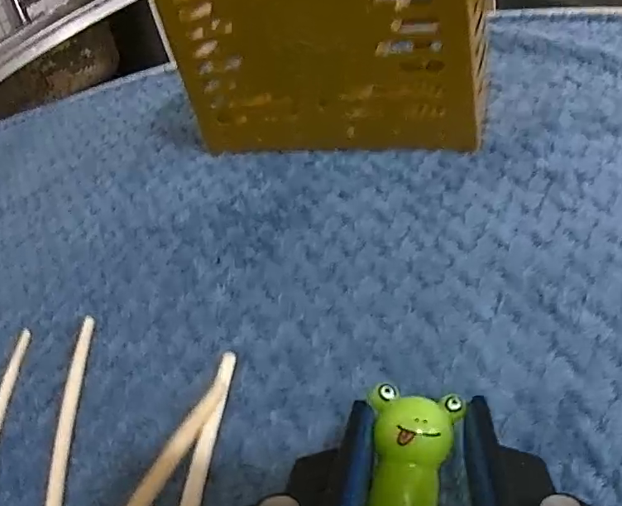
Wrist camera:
**Question:** nearer the camera? point [590, 227] or point [473, 455]
a) point [590, 227]
b) point [473, 455]
**Answer:** b

**Question:** Tell me the distance between point [434, 68] and point [275, 107].
a) 16.1 centimetres
b) 8.3 centimetres
c) 4.3 centimetres
**Answer:** b

**Question:** Which of point [404, 460] and point [434, 68] is the camera farther from?
a) point [434, 68]
b) point [404, 460]
**Answer:** a

**Question:** How far do you reckon point [404, 460] is from point [170, 268]?
a) 30.1 centimetres
b) 60.1 centimetres
c) 15.1 centimetres
**Answer:** c

**Question:** Which of point [275, 107] and point [463, 480] is the camera farther from?
a) point [463, 480]
b) point [275, 107]
**Answer:** b

**Question:** What's the 3D distance point [590, 227] to point [463, 480]?
a) 11.2 centimetres
b) 48.0 centimetres
c) 23.2 centimetres
**Answer:** a

**Question:** What depth would a depth sensor at the camera report for point [170, 268]?
a) 11.1 centimetres
b) 22.7 centimetres
c) 46.3 centimetres
**Answer:** b

